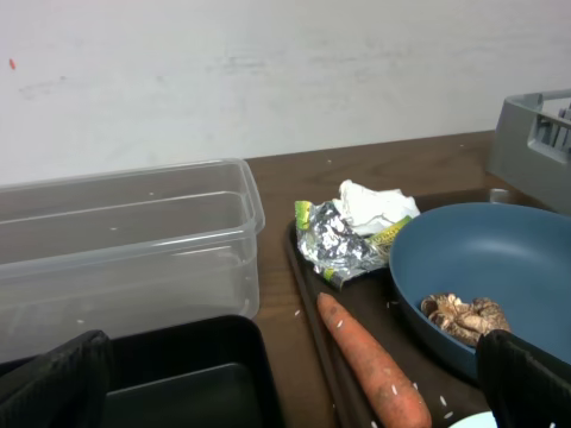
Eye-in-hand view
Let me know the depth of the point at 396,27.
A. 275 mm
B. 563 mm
B. 563 mm

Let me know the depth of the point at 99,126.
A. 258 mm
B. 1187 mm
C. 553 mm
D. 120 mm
C. 553 mm

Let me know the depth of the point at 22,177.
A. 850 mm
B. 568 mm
B. 568 mm

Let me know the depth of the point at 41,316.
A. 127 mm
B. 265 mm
B. 265 mm

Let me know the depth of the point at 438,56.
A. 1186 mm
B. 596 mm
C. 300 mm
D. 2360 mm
B. 596 mm

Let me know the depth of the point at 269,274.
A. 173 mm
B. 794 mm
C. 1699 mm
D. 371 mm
D. 371 mm

